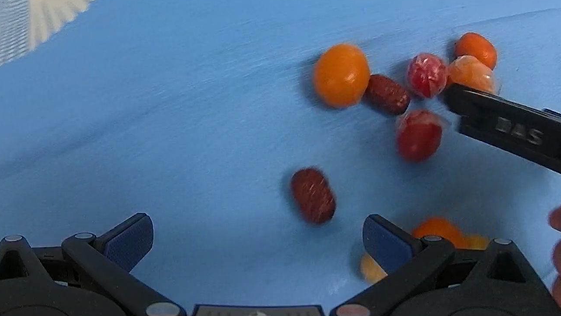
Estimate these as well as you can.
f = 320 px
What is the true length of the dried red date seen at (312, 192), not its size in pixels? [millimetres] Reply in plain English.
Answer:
The longest measurement of the dried red date seen at (312, 192) is around 33 millimetres.
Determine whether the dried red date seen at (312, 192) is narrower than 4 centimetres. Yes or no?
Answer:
Yes.
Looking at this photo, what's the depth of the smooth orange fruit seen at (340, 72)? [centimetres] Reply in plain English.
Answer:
The smooth orange fruit seen at (340, 72) lies at roughly 18.8 centimetres from the camera.
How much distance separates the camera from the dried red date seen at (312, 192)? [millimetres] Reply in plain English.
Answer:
The estimated depth of the dried red date seen at (312, 192) from the camera is 175 millimetres.
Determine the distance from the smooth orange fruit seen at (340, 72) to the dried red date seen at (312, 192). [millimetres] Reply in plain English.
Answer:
The straight-line distance between the smooth orange fruit seen at (340, 72) and the dried red date seen at (312, 192) is 74 millimetres.
